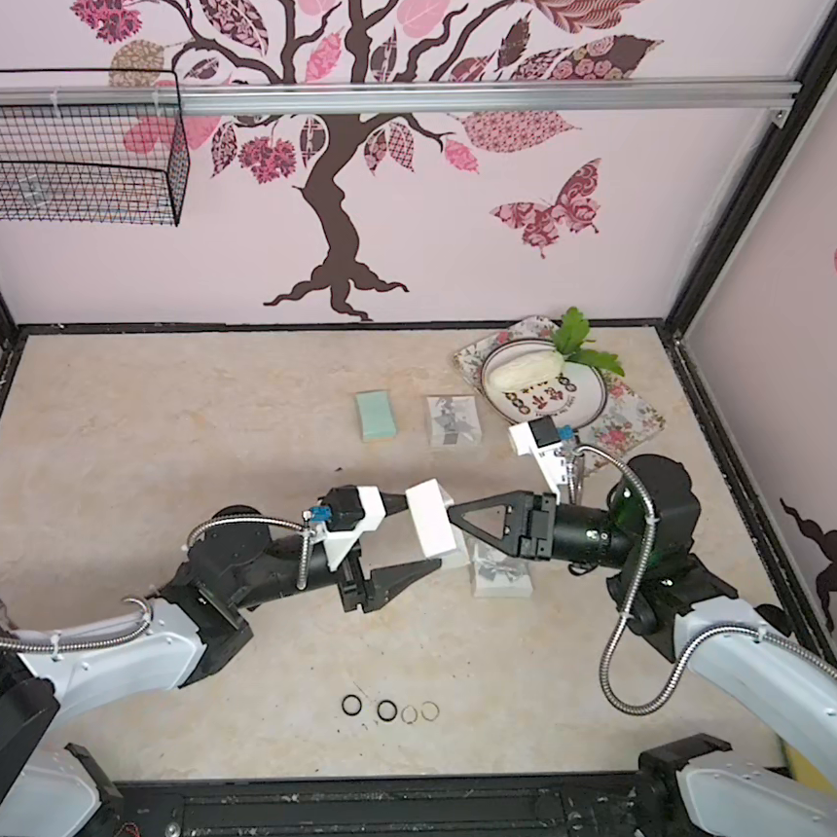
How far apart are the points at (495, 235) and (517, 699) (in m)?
0.699
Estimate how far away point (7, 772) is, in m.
0.442
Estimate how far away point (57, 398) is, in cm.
113.2
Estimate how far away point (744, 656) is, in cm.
54.3
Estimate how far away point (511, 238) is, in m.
1.158
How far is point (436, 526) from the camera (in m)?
0.674
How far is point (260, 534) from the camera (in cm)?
61.0
